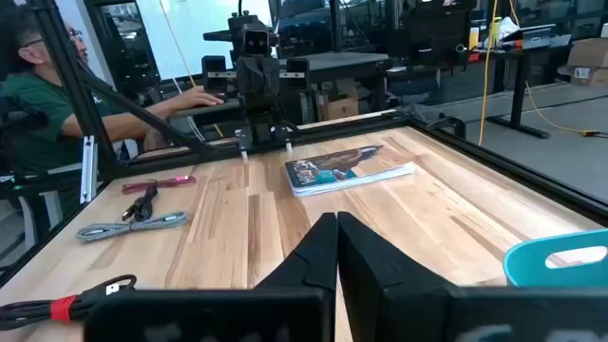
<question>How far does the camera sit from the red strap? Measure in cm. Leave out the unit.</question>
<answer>30.5</answer>
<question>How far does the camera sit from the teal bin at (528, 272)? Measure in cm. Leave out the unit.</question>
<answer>24.1</answer>
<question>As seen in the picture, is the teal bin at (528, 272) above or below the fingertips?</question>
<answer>below</answer>
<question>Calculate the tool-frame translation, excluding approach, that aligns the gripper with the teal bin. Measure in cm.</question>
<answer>right 16.1; down 10.4</answer>
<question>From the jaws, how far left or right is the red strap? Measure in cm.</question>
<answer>left 26.0</answer>
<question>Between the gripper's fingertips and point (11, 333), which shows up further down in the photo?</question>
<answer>point (11, 333)</answer>
